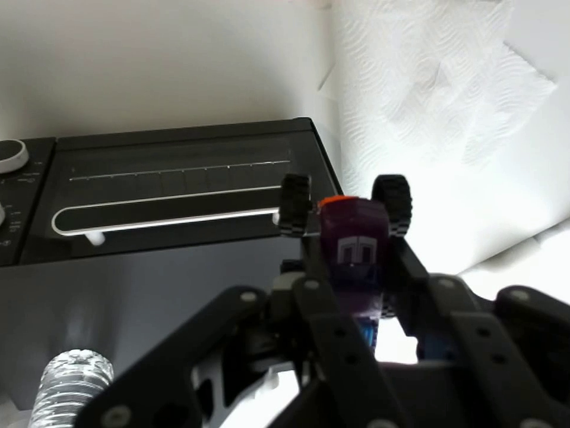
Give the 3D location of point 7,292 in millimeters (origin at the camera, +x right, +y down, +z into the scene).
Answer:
(-237, 67, 367)

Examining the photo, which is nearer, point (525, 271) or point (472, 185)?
point (472, 185)

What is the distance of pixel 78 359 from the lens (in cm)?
42.0

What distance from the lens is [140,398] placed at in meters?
0.083

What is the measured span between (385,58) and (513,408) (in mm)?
456

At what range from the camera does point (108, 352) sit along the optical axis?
1.430 feet

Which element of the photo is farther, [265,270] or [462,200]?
[462,200]

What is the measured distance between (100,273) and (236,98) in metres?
0.261

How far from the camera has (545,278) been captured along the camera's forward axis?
742mm

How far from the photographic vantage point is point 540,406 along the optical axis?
0.074m

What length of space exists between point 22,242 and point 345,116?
362 mm

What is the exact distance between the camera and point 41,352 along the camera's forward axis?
421 mm

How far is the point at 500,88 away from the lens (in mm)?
577

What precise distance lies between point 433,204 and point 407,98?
203 millimetres

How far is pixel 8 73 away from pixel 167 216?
27.5 centimetres

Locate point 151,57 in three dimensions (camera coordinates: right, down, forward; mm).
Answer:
(-147, -171, 475)

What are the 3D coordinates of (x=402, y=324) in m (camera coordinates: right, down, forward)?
(0.039, 0.037, 0.147)

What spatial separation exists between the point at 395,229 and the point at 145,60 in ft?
1.304

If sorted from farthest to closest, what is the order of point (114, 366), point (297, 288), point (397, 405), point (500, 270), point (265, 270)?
1. point (500, 270)
2. point (114, 366)
3. point (265, 270)
4. point (297, 288)
5. point (397, 405)

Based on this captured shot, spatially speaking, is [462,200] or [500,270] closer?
[462,200]

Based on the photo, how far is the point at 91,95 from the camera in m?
0.487

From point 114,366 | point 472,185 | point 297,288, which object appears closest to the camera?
point 297,288

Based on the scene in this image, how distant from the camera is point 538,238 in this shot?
2.552 feet
